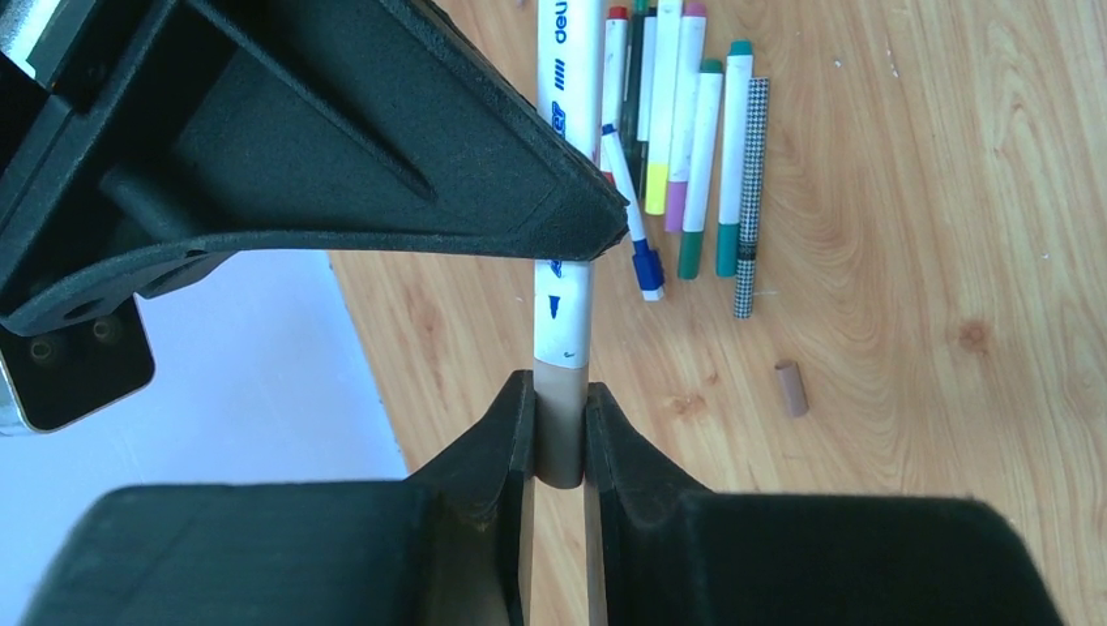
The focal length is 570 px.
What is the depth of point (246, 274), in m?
0.63
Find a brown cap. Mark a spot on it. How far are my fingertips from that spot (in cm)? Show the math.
Where the fingertips would meet: at (560, 389), depth ≈ 14.9 cm
Brown cap: at (786, 368), depth ≈ 31.8 cm
Ahead = object depth - fingertip depth = 31.8 - 14.9 = 16.9 cm
Right of the fingertips ≈ 12.7 cm
Down from the fingertips ≈ 1.0 cm
Total distance = √(ahead² + right² + down²) = √(16.9² + 12.7² + 1.0²) = 21.2 cm
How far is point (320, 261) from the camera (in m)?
0.69
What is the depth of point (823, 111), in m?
0.27
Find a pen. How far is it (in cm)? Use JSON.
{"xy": [559, 44], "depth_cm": 10.1}
